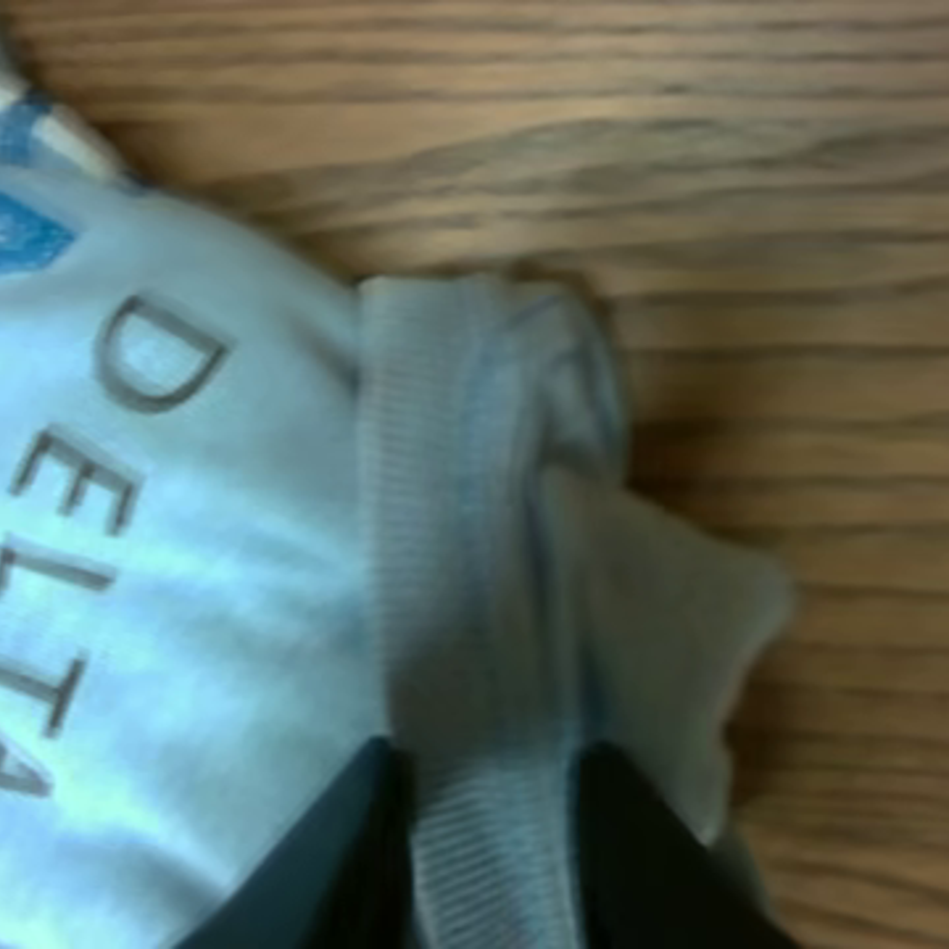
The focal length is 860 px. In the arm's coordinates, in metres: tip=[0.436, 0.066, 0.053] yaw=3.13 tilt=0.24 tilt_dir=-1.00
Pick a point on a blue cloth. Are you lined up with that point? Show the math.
Blue cloth: at (154, 512)
Going straight down, the gripper lands at: (490, 767)
Gap right in the picture ≈ -0.042 m
Gap up in the picture ≈ 0.027 m
Picture right, in the arm's axes = (cos(yaw), sin(yaw)) = (cos(3.13), sin(3.13)) = (-1.000, 0.012)
Picture up, in the arm's axes = (-sin(yaw), cos(yaw)) = (-0.012, -1.000)
Move = gap right × picture right + gap up × picture up = -0.042 × (-1.000, 0.012) + 0.027 × (-0.012, -1.000) = (0.042, -0.028) m
New position = tip + move = (0.436, 0.066) + (0.042, -0.028) = (0.478, 0.038) m
Distance to move = √(0.042² + (-0.028)²) = 0.050 m
Lined up (within 0.02 m)? 0.050 ≥ 0.02, so no
